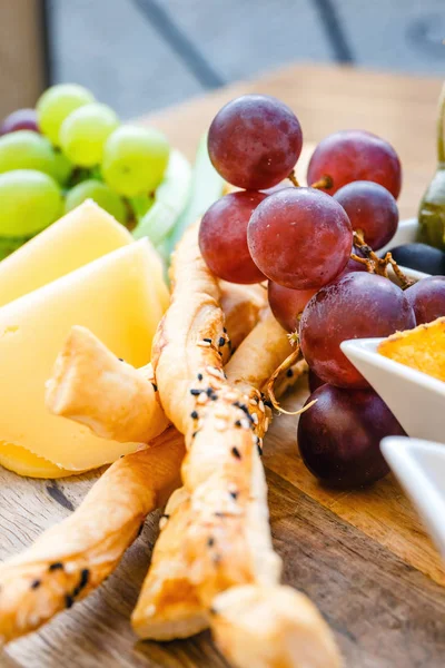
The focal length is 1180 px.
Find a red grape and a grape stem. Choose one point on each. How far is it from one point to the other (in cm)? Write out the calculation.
Red grape: pixel (350, 322), depth ~ 24.6 cm
Grape stem: pixel (378, 262), depth ~ 26.2 cm
Gap in the image plane ~ 1.6 cm
Depth gap = 26.2 - 24.6 = 1.6 cm
Distance = sqrt(gap in the image plane**2 + depth gap**2) = sqrt(1.6**2 + 1.6**2) = 2.3 cm
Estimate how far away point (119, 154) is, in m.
0.359
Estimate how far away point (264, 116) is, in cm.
27.7
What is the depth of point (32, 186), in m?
0.353
